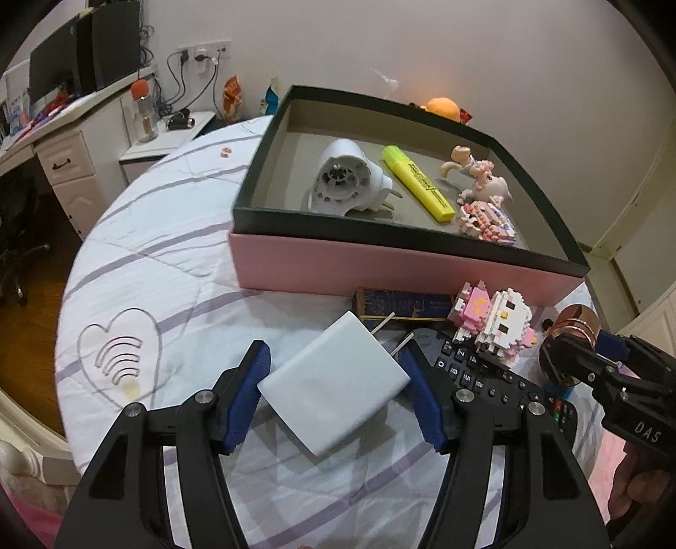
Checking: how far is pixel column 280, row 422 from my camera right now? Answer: 10.8 centimeters
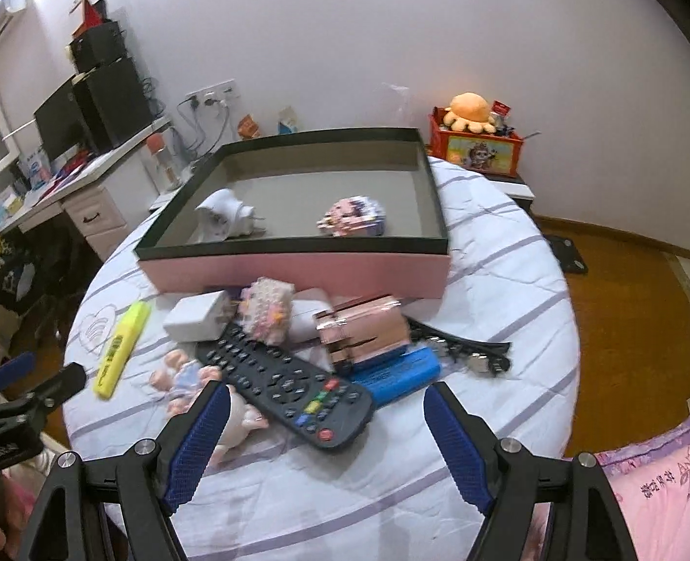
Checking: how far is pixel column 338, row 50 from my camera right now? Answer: 88.8 centimeters
